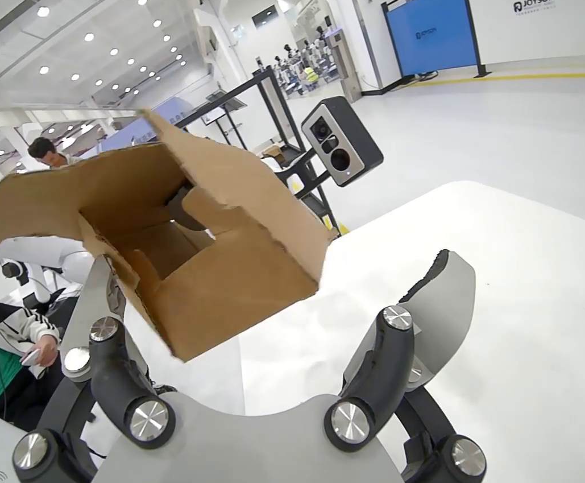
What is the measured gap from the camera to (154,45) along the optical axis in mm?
5014

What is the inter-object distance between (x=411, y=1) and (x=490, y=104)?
1.981 m

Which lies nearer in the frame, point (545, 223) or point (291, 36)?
point (545, 223)

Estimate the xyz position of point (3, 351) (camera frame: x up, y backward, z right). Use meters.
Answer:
(-0.409, -0.843, -1.060)

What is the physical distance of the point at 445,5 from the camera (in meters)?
3.055

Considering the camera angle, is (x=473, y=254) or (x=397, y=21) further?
(x=397, y=21)

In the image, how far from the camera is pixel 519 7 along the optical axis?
242.9 centimetres

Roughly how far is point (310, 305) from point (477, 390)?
11.21 inches

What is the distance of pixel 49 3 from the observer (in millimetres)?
3046

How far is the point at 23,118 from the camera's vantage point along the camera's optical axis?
13.373 ft

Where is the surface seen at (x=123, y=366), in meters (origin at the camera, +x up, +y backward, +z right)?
(-0.033, -0.066, -0.045)

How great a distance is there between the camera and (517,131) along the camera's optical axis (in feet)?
6.680

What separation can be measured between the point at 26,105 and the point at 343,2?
567.0 cm

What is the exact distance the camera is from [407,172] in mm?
2275

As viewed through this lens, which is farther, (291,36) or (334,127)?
(291,36)

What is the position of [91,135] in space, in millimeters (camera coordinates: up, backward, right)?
(2072, -4898, -4054)

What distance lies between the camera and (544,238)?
17.32 inches

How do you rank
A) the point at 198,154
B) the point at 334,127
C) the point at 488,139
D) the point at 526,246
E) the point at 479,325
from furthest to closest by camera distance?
the point at 488,139, the point at 526,246, the point at 479,325, the point at 334,127, the point at 198,154

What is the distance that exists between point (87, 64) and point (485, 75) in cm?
630.4

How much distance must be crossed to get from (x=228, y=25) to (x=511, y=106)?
520.7cm

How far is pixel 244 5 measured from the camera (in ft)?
16.430

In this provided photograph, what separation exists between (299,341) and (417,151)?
2.442 meters

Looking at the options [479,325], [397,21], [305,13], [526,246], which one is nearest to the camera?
[479,325]
